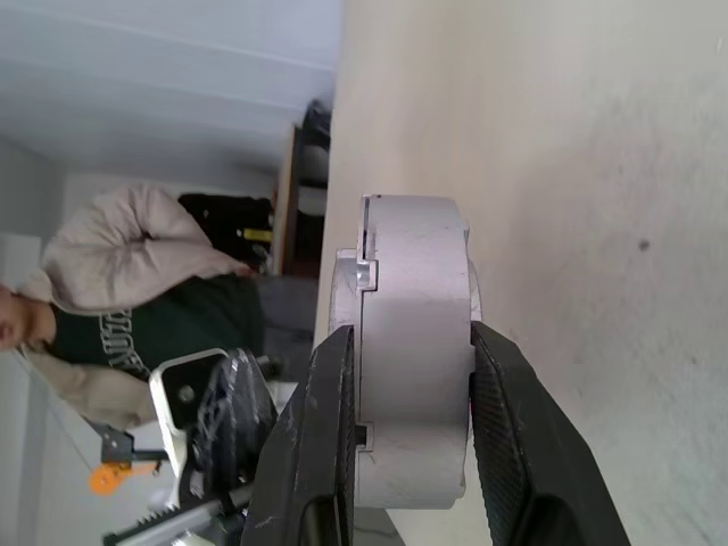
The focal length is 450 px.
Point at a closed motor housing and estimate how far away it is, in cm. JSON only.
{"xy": [410, 353], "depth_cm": 9.2}
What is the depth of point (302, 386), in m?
0.08
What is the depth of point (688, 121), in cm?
12.1
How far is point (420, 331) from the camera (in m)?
0.09
